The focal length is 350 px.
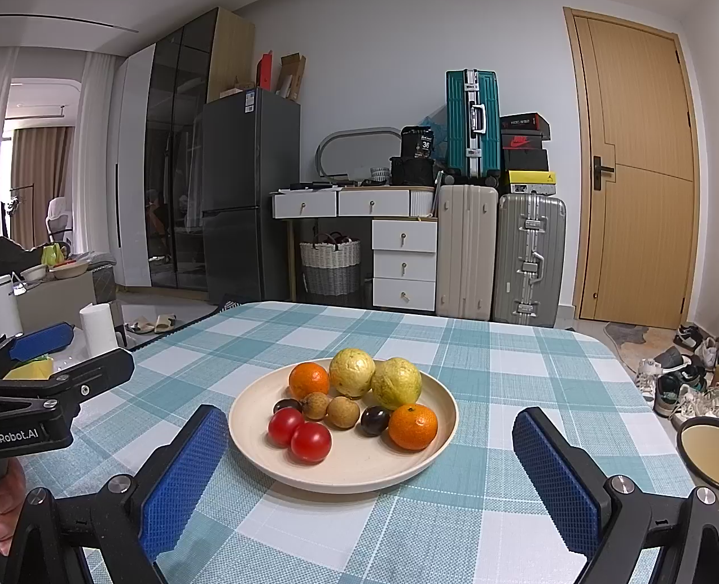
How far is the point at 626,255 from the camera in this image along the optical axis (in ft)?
5.61

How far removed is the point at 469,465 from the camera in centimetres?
23.7

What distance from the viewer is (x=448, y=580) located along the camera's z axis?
13.9cm

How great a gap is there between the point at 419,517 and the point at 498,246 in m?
1.59

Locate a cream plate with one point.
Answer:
(355, 475)

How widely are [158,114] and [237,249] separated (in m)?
1.50

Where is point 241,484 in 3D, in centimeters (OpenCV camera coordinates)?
(-9.0, 14.2, 21.9)

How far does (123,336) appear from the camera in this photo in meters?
1.53

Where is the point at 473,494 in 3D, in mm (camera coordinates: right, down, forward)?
(81, 143, 207)

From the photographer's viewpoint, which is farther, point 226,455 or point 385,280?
point 385,280

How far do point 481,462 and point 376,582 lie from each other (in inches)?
5.25

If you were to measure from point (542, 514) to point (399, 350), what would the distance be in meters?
0.31

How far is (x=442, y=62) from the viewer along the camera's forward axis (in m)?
1.85

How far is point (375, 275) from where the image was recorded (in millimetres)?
1873

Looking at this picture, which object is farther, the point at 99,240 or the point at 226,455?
the point at 99,240

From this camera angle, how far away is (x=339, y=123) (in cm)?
219.2

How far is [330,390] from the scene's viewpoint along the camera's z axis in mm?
348

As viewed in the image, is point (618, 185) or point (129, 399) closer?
point (129, 399)
